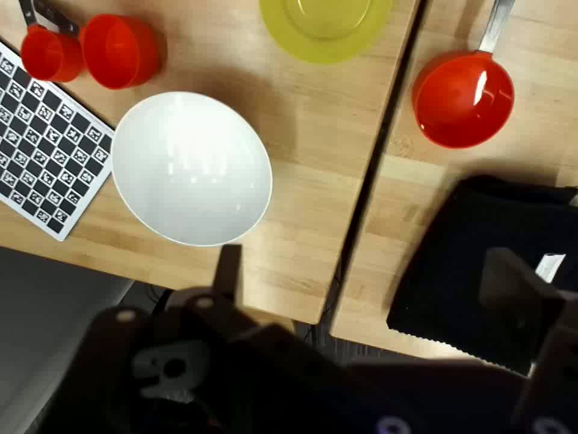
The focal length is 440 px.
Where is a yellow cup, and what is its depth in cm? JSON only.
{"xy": [326, 30], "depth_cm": 44.3}
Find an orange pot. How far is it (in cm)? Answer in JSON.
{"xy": [462, 102], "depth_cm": 45.7}
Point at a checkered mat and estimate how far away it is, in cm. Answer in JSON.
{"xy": [2, 116], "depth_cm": 54.5}
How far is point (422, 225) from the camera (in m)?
0.532
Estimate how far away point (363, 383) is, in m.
0.079
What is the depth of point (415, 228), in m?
0.534
